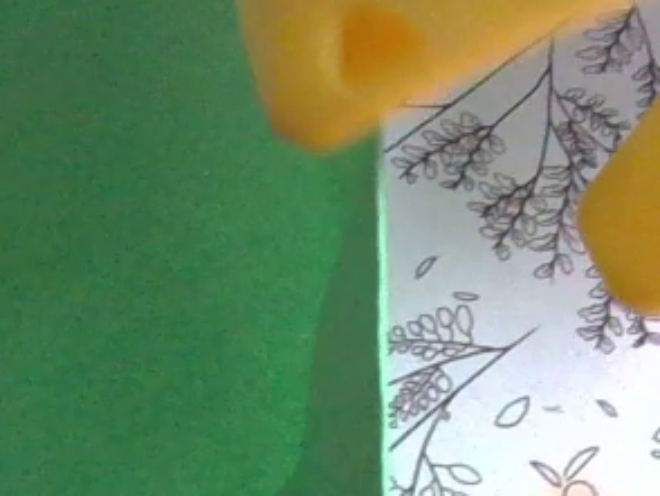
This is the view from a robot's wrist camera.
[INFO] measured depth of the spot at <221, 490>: 12.1cm.
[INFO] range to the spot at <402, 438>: 12.8cm.
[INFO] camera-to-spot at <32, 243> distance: 13.7cm.
